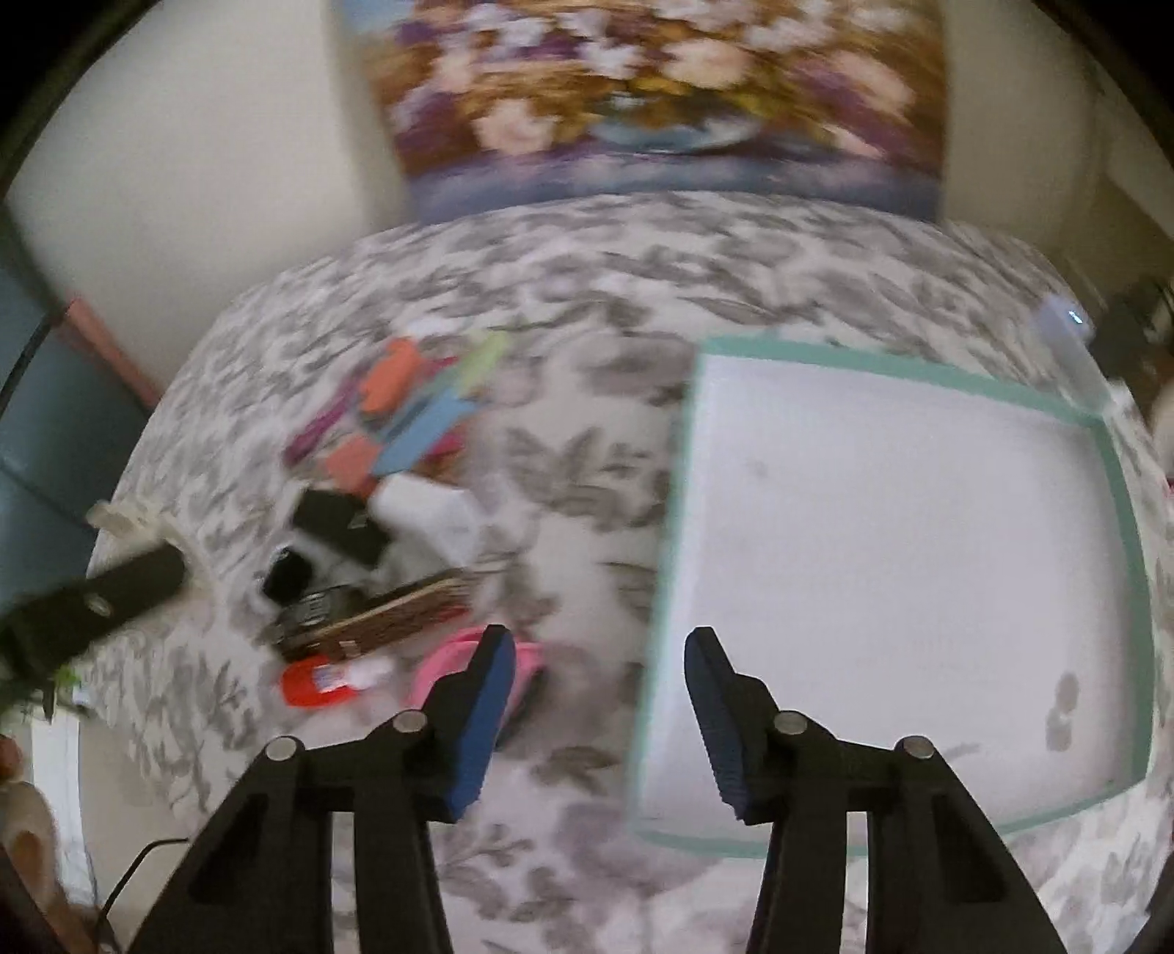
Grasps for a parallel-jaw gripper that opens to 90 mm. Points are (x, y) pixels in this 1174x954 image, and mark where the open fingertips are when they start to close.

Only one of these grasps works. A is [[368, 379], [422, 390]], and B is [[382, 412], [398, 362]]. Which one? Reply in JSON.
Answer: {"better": "A", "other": "too_narrow"}

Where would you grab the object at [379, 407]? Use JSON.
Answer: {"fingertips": [[362, 429], [430, 344]]}

